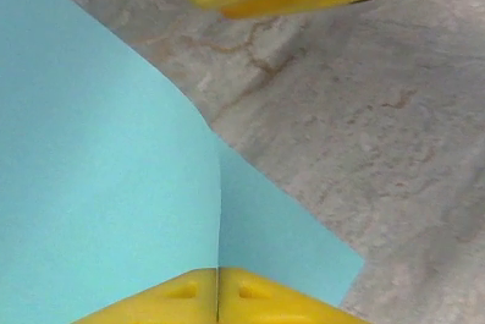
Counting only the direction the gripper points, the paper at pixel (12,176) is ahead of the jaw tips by 5 centimetres.
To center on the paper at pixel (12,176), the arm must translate left.
